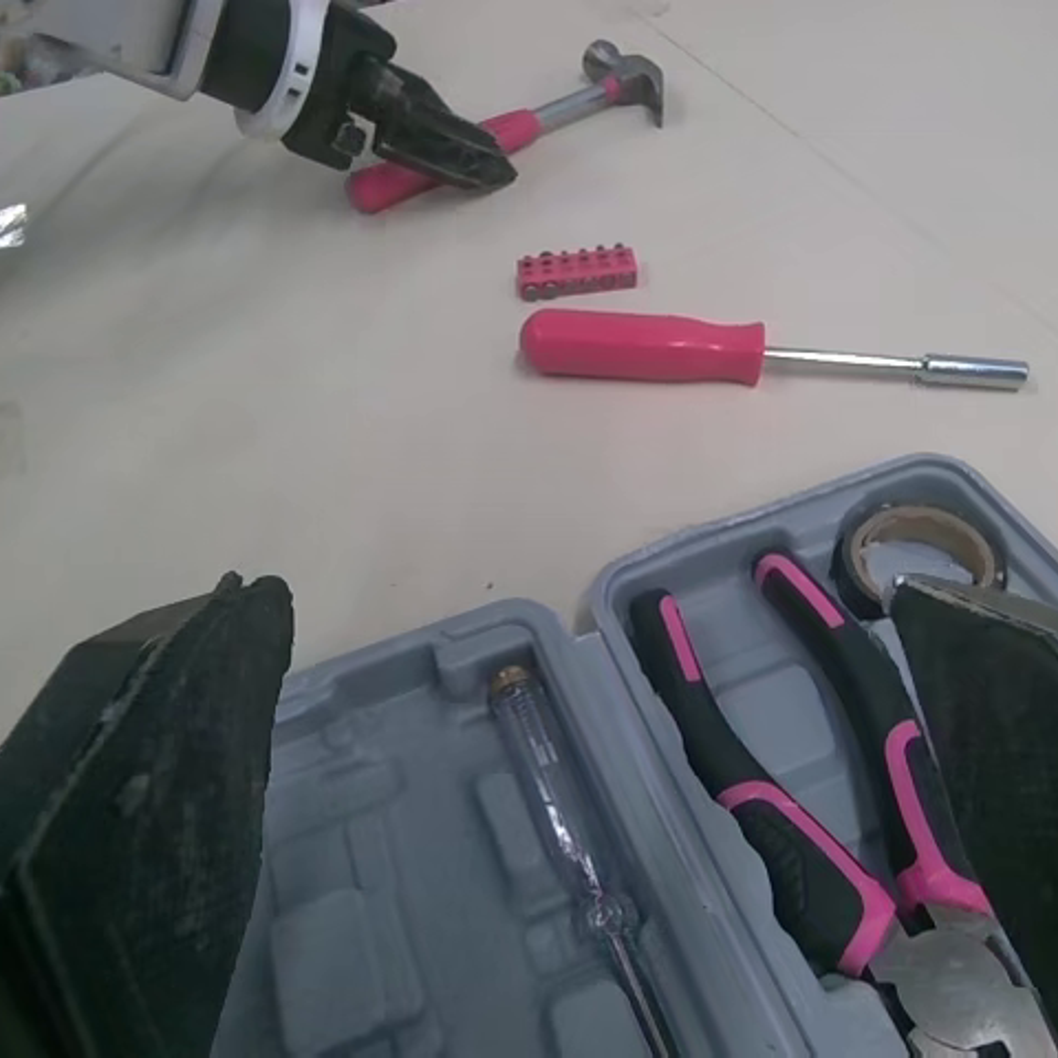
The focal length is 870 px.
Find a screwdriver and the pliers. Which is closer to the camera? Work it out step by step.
Screwdriver: at (563, 340), depth: about 30.7 cm
Pliers: at (920, 946), depth: about 17.4 cm
Compare the depths: 17.4 < 30.7
Answer: pliers
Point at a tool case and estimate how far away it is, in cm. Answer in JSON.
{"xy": [411, 931], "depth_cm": 18.7}
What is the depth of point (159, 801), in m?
0.065
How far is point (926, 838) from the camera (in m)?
0.184
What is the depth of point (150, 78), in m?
0.326
